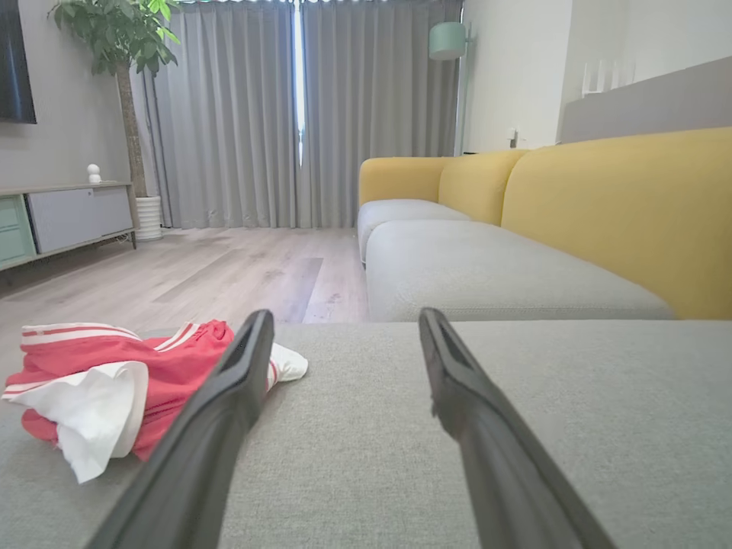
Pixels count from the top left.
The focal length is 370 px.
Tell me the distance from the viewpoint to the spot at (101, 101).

Its depth is about 2848 millimetres.

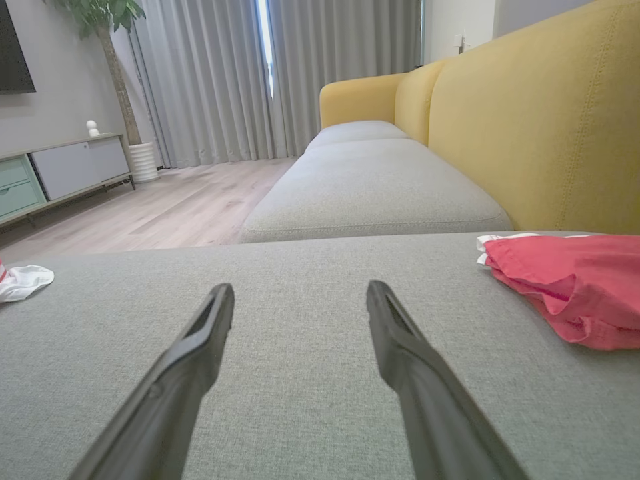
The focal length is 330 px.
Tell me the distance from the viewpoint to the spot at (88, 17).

Its depth is about 2761 millimetres.

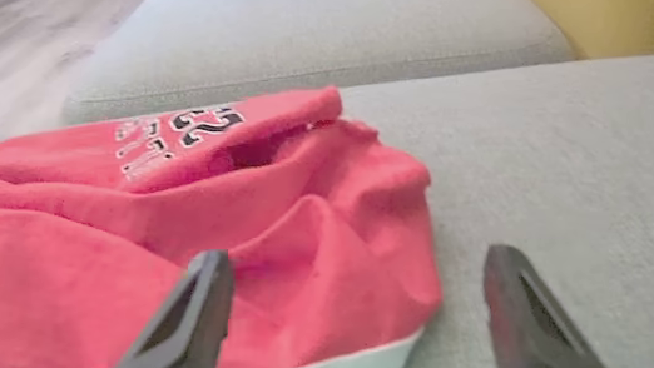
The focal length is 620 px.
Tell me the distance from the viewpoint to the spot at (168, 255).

Its depth is about 226 millimetres.

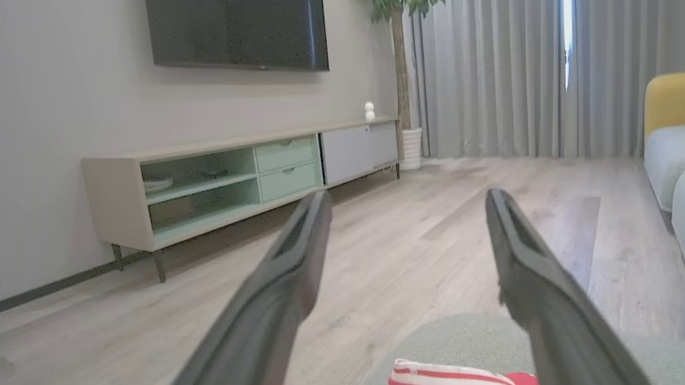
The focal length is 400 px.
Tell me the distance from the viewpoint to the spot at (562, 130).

Its depth is about 3300 millimetres.

